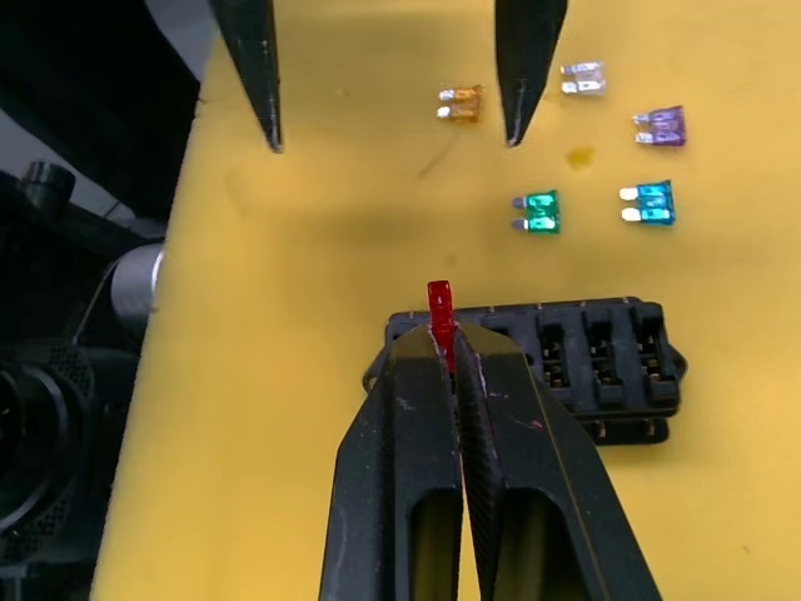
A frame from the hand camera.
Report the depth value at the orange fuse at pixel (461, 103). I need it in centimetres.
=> 22.4
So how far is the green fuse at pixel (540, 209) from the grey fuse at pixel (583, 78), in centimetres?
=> 7.5
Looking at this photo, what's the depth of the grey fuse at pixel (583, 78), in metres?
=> 0.221
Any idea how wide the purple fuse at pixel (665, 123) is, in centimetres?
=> 1.9
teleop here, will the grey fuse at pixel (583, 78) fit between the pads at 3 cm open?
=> Yes.
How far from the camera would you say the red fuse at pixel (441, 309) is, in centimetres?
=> 10.1
